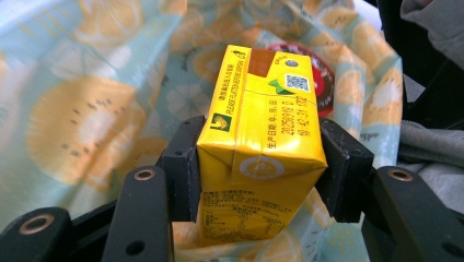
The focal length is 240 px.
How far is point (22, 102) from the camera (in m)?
0.074
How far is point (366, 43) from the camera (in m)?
0.175
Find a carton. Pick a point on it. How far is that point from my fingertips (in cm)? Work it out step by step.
Where the fingertips would meet: pixel (253, 135), depth ≈ 11.2 cm
Carton: pixel (263, 98), depth ≈ 8.4 cm
Ahead = object depth - fingertip depth = 8.4 - 11.2 = -2.8 cm
Right of the fingertips ≈ 0.1 cm
Down from the fingertips ≈ -1.3 cm
Distance = sqrt(ahead^2 + right^2 + down^2) = sqrt((-2.8)^2 + 0.1^2 + (-1.3)^2) = 3.1 cm
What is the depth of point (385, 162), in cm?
12.2
